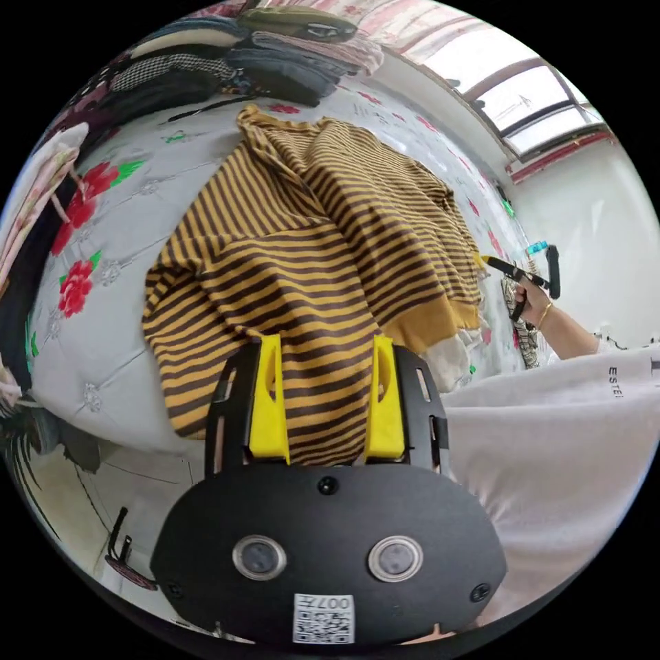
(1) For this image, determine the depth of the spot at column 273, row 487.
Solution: Approx. 2 in.
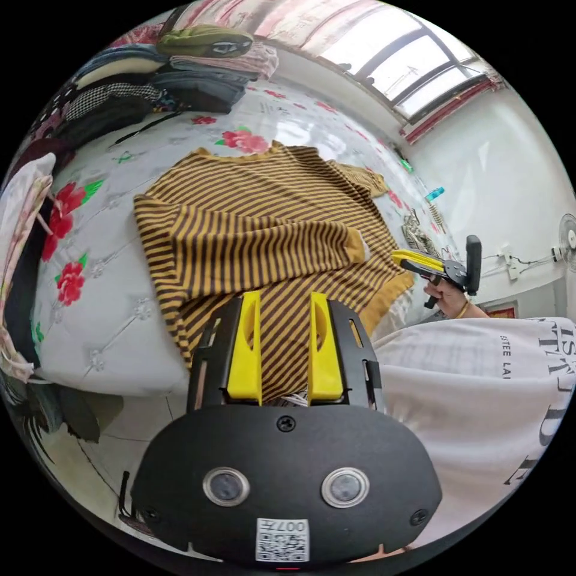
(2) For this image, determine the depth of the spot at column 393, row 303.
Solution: Approx. 21 in.
